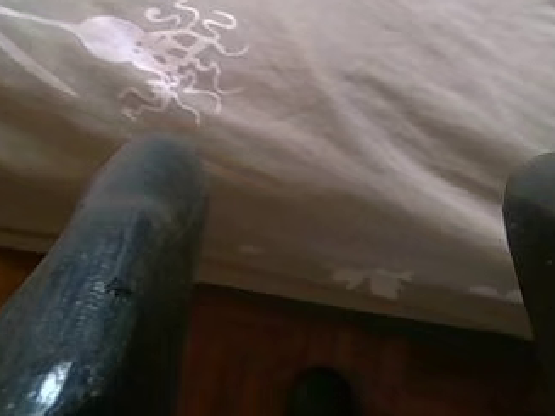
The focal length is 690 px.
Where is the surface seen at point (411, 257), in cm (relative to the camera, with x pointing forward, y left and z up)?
(32.8, -6.3, -2.3)

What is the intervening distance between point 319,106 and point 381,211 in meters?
0.055

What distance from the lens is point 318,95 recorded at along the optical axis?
30.0cm

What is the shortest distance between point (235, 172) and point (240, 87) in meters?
0.038

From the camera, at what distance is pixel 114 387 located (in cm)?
6.0

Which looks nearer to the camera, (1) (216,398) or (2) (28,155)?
(2) (28,155)

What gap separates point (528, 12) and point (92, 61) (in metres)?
0.200

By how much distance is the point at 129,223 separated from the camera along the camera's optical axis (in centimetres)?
7.1

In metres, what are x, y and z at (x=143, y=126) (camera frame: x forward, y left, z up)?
(0.308, 0.060, 0.037)

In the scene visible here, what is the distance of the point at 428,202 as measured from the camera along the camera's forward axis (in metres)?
0.305

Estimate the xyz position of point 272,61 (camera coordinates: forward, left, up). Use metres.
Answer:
(0.302, 0.003, 0.065)

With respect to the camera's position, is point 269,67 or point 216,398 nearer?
point 269,67

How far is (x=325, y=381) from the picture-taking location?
702 mm

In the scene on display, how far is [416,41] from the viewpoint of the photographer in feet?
0.987

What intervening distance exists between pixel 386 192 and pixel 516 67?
8.1cm

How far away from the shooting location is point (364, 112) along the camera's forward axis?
299 mm

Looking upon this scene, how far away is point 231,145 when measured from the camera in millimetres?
304

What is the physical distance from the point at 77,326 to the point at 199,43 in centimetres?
26.1

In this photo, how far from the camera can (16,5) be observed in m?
0.313

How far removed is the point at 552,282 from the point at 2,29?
0.293 meters
